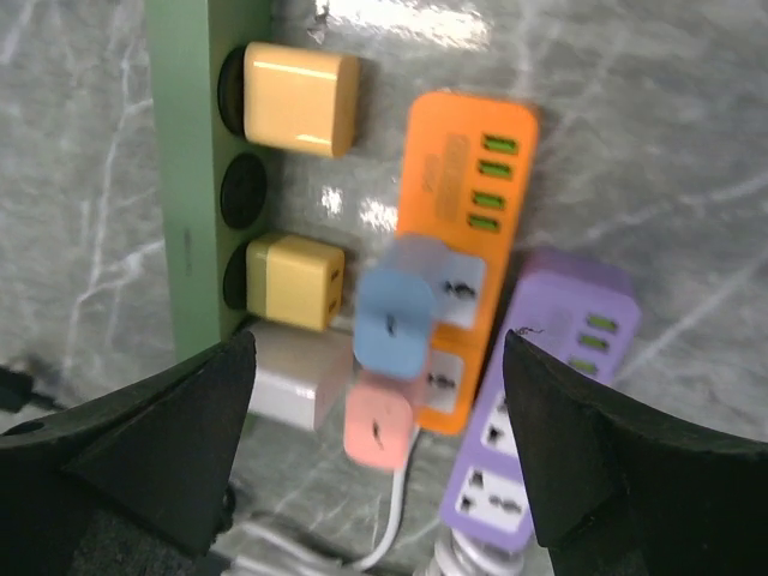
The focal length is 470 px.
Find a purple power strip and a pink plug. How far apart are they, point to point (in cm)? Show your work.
Purple power strip: pixel (574, 309), depth ≈ 19.2 cm
Pink plug: pixel (382, 405), depth ≈ 18.7 cm
Difference across the image ≈ 8.7 cm
Depth difference = 19.2 - 18.7 = 0.5 cm
Total distance = sqrt(difference across the image^2 + depth difference^2) = sqrt(8.7^2 + 0.5^2) = 8.7 cm
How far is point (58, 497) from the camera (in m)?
0.064
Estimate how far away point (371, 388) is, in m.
0.186
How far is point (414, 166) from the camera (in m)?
0.188
